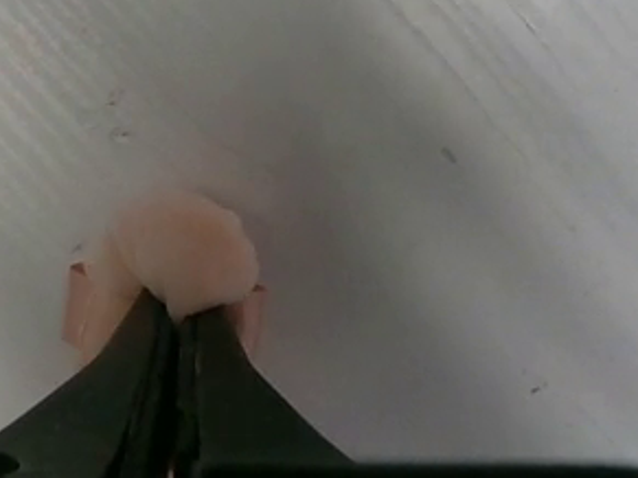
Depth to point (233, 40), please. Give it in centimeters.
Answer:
14.4
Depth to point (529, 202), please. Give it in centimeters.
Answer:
15.5
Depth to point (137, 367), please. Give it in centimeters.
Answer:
10.3
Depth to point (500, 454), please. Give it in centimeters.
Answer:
17.2
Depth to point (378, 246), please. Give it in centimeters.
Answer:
15.7
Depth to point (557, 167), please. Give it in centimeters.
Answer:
15.3
